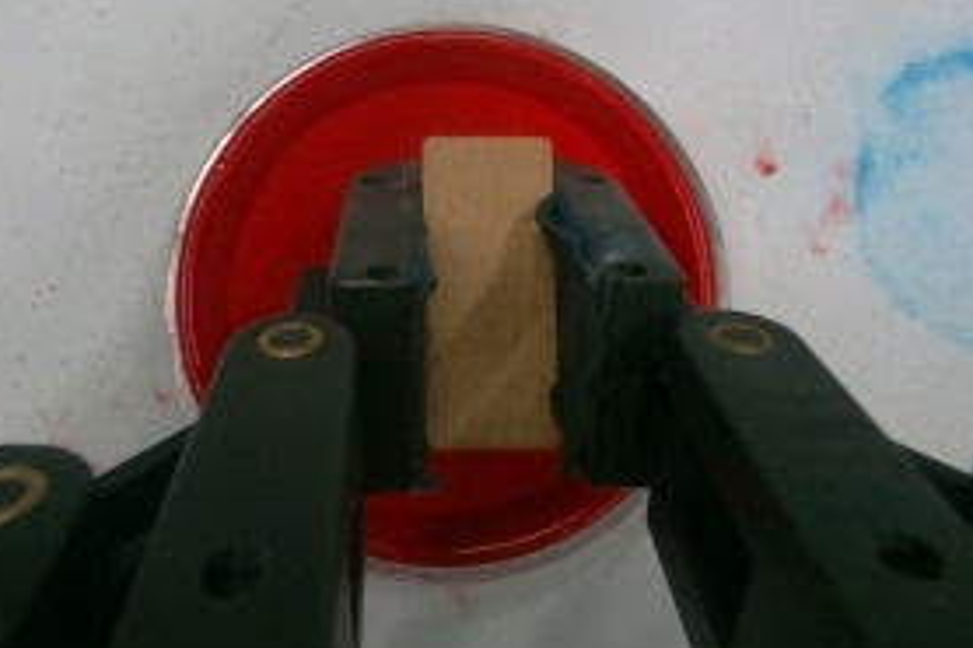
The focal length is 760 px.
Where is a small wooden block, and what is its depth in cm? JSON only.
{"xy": [484, 173], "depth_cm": 9.7}
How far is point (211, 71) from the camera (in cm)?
12.7
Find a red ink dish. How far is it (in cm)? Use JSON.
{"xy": [414, 85], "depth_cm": 11.4}
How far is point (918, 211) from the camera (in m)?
0.121
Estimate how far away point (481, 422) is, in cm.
9.7
